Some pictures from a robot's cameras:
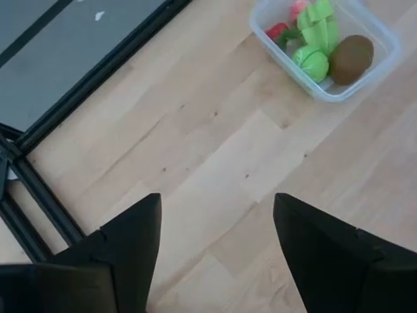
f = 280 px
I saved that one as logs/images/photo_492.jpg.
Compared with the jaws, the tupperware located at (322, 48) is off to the right.
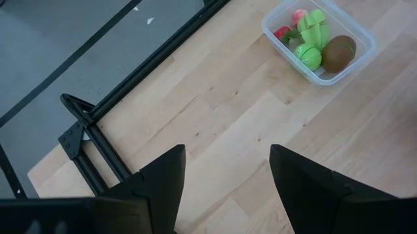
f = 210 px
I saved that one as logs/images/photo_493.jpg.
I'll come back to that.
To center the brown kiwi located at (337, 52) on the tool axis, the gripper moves 20 centimeters right and 4 centimeters up.
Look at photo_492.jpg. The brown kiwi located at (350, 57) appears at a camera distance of 35 centimeters.
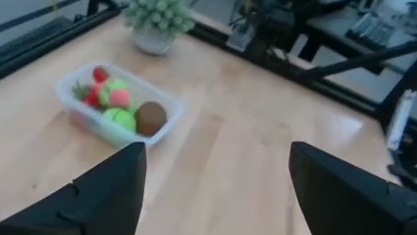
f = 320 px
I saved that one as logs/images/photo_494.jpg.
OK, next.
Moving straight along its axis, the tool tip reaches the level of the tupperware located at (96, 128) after 32 centimeters.
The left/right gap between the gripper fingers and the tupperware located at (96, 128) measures 15 centimeters left.
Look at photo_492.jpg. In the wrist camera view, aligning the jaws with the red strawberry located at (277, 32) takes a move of 11 centimeters right and 9 centimeters up.
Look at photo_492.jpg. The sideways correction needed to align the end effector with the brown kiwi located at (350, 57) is 19 centimeters right.
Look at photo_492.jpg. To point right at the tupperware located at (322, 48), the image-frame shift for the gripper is up.
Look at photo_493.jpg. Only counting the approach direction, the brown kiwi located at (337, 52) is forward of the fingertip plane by 27 centimeters.
